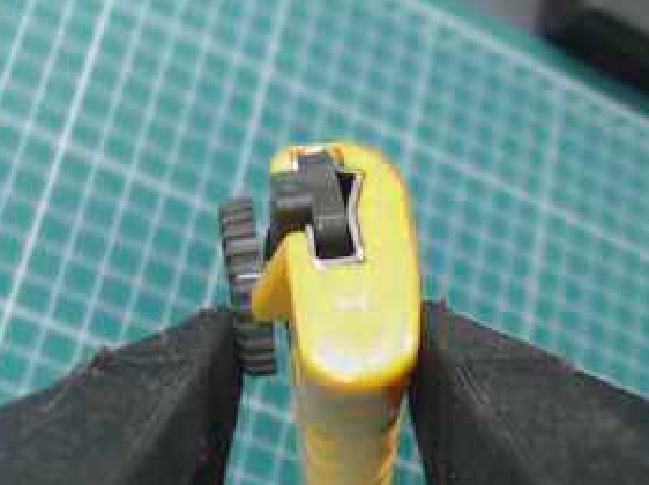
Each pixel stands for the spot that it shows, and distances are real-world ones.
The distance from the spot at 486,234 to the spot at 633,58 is 0.09 m.
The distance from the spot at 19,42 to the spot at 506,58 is 0.16 m.
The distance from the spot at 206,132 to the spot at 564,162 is 0.12 m.
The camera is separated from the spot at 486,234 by 0.44 m.
